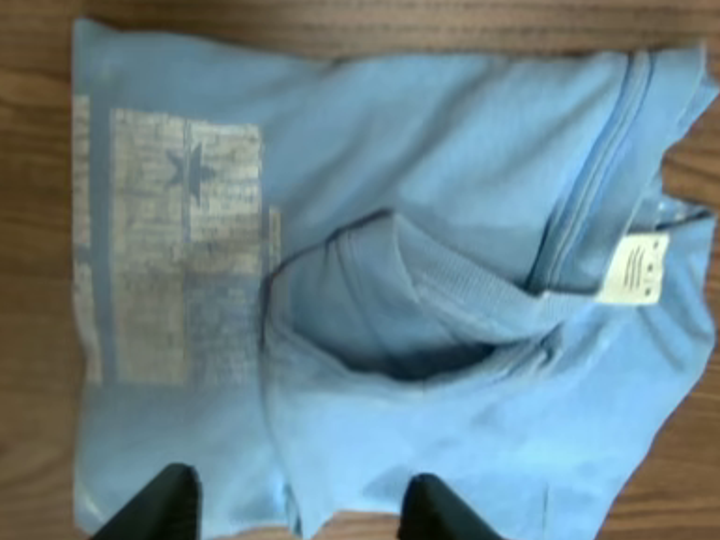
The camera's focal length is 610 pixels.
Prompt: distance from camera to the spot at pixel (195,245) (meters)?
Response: 0.224 metres

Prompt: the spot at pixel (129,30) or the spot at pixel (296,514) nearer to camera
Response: the spot at pixel (129,30)

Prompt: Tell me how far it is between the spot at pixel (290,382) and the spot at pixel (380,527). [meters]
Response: 0.129 metres

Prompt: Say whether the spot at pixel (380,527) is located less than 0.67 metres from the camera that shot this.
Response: yes

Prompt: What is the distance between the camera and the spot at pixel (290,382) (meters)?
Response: 0.217 metres

